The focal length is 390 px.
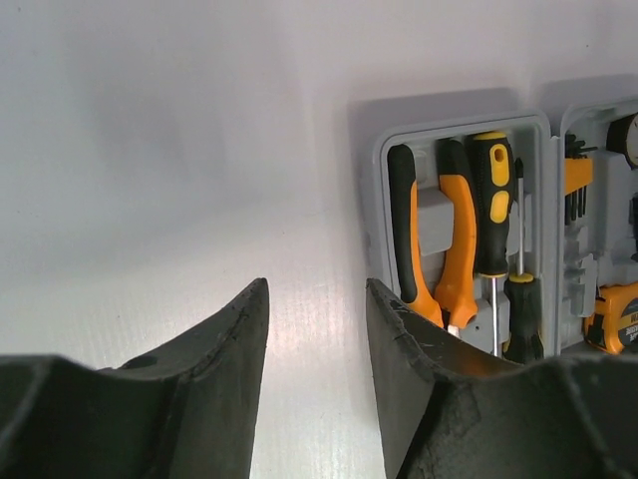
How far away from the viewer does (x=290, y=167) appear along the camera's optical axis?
0.194 metres

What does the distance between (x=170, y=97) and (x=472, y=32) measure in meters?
0.171

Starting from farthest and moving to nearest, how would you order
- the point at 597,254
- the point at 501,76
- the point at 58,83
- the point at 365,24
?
the point at 597,254 → the point at 501,76 → the point at 365,24 → the point at 58,83

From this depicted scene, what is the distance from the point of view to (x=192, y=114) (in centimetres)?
17.2

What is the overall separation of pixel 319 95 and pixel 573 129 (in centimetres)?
18.0

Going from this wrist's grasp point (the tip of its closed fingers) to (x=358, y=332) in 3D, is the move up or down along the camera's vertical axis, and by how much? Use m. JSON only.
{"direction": "down", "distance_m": 0.035}

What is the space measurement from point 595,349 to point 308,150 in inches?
10.80

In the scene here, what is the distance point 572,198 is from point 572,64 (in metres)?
0.088

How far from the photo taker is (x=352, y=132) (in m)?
0.203

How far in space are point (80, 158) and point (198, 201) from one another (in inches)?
1.98

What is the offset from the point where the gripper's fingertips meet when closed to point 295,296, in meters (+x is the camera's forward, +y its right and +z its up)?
(0.058, -0.012, -0.012)

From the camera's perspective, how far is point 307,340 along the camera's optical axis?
0.705ft

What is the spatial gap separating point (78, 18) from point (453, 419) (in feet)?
0.611

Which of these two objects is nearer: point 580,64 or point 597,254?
point 580,64

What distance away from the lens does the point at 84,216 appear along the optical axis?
16.3cm

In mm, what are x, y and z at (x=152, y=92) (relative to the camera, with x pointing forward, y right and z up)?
(164, -73, 63)

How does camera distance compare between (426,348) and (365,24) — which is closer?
(426,348)

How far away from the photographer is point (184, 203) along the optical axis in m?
0.177

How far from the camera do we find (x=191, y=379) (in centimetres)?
6.4

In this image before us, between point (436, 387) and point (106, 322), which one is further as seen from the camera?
point (106, 322)

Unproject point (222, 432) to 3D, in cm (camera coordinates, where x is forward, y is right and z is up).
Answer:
(8.3, -2.1, -4.1)

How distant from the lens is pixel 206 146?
17.7 cm

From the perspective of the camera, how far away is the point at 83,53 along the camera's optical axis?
153 millimetres

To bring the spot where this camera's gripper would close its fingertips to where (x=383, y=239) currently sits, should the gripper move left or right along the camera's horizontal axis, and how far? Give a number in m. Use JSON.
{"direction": "right", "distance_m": 0.033}

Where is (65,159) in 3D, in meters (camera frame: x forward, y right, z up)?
(0.157, -0.105, 0.033)

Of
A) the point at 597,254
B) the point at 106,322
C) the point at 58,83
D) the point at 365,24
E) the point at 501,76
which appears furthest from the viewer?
the point at 597,254

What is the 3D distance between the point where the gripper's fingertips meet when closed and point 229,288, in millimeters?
62
